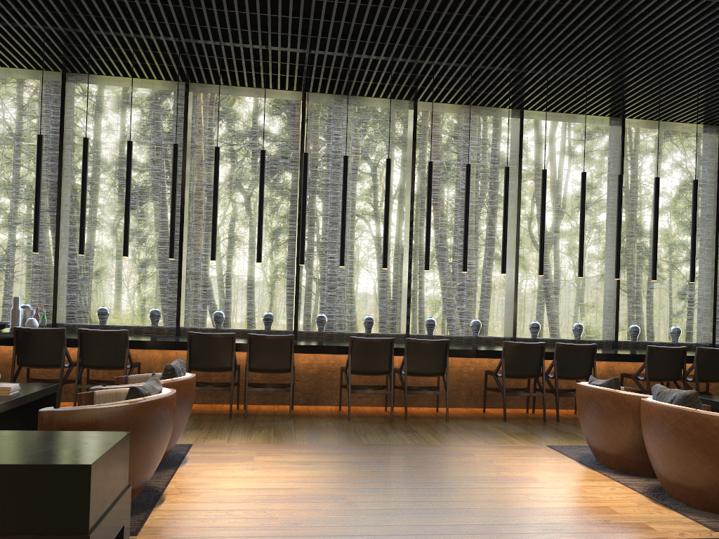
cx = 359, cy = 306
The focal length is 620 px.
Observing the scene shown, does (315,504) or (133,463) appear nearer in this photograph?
(133,463)

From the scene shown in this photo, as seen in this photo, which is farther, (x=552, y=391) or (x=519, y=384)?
(x=519, y=384)

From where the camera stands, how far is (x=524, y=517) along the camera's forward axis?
3.35 meters

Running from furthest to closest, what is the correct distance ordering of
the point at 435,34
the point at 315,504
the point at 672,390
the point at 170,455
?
the point at 435,34 → the point at 170,455 → the point at 672,390 → the point at 315,504

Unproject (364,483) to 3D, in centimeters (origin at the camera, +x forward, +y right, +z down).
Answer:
(390, 3, 111)

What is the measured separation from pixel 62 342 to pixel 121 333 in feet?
1.81

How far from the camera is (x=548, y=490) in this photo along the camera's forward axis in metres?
3.89

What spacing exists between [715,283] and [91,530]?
9.15 metres

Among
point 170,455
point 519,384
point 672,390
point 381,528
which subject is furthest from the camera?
point 519,384

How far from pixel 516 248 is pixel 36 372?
610 cm

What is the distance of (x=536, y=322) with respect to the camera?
8.65 m

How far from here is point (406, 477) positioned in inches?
161

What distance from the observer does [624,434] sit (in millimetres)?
4300

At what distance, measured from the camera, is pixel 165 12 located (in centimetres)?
614

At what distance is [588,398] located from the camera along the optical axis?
4.49 metres

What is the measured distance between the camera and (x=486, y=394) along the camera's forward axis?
6.90 meters

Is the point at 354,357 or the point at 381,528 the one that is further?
the point at 354,357

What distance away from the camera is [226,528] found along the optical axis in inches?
119

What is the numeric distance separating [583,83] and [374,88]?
8.49ft

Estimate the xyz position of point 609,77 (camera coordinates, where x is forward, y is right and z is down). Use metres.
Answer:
(7.41, 2.98, -2.73)

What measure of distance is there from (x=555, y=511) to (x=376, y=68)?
18.2ft

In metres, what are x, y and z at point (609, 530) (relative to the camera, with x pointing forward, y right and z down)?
(3.20, 1.29, 1.15)

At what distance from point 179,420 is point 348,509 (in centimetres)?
139
